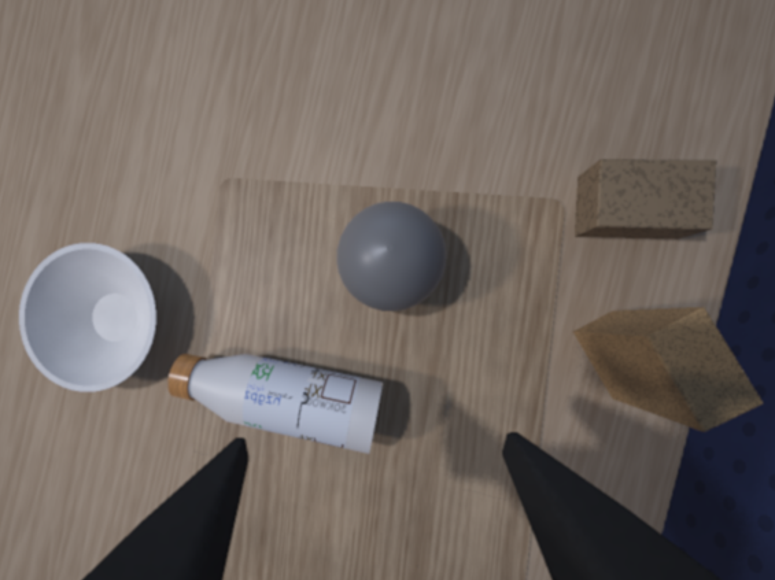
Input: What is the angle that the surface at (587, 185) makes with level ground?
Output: 90°.
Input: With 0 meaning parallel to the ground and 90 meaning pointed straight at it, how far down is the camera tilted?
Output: 85°.
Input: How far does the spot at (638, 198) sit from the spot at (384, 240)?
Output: 0.155 meters.
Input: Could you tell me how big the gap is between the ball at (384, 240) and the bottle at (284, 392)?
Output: 0.045 meters.
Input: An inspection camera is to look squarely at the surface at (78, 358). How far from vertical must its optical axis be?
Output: 43°.
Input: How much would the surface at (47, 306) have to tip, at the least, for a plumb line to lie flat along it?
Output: 45°.
